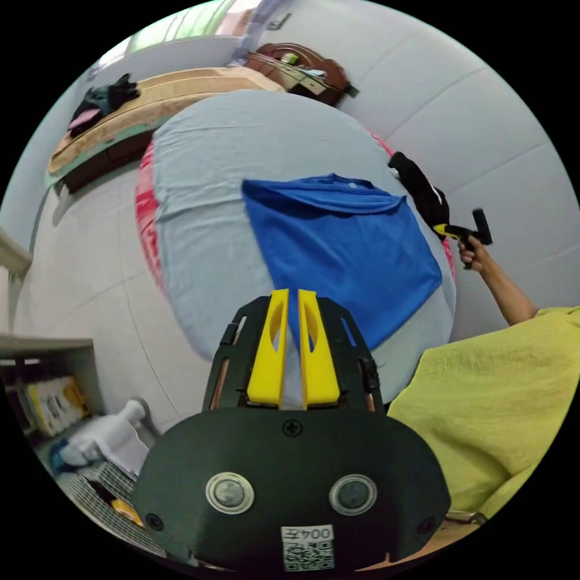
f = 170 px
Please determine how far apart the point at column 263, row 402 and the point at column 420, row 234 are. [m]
0.746
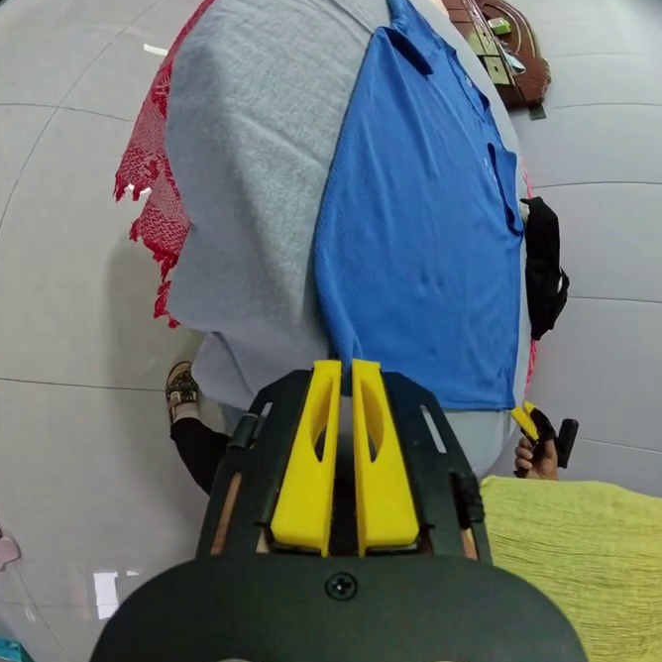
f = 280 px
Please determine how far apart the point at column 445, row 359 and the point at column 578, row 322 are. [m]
1.041
